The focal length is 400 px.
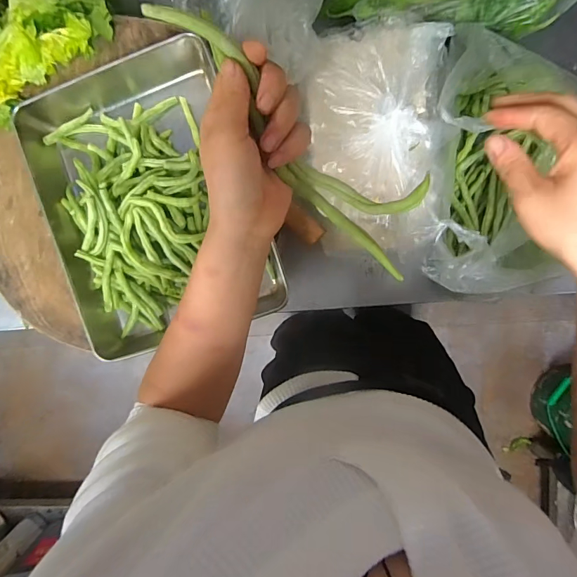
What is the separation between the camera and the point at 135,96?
0.55 metres

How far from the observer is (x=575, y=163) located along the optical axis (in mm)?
277

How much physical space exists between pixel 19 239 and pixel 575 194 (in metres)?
0.66

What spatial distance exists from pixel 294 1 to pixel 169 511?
55.3 centimetres

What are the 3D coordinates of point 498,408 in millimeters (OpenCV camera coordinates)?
(690, 395, 1324)

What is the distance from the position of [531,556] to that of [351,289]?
0.44m

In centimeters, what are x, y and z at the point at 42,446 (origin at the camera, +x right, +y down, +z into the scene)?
(-84.9, 54.6, 136.9)

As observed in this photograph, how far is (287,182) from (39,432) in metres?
1.49

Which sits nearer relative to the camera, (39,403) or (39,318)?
(39,318)

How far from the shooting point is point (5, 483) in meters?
1.39

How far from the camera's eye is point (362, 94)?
0.51 meters

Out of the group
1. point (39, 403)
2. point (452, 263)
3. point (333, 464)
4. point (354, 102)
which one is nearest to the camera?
point (333, 464)

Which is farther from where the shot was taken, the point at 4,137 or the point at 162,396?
the point at 4,137

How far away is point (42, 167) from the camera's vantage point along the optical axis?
1.805 feet

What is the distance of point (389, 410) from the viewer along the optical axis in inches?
14.43

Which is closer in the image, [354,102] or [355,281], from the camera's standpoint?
[354,102]

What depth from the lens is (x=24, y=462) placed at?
54.89 inches

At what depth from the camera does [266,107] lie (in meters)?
0.29

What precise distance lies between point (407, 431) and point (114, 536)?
0.732 ft

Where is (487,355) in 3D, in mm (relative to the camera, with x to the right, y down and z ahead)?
(662, 223, 1344)

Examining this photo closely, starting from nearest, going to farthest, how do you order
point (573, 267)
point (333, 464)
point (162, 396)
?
point (333, 464) < point (573, 267) < point (162, 396)

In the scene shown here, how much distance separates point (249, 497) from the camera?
0.23m

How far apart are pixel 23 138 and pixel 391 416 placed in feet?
1.85
